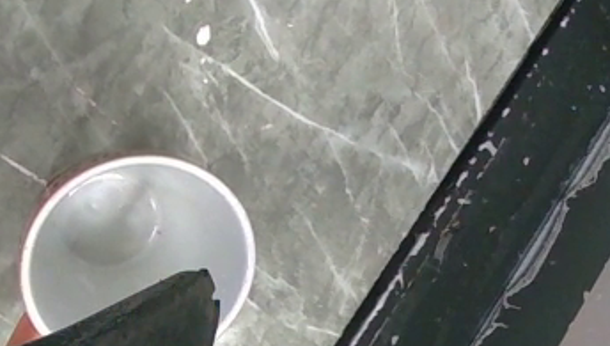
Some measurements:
[INFO] the point at 227,29 depth estimate: 340 mm
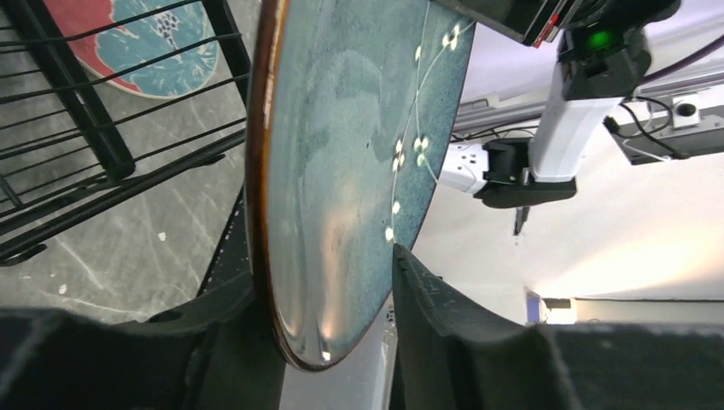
[INFO] the point at 98,156 depth estimate: 344 mm
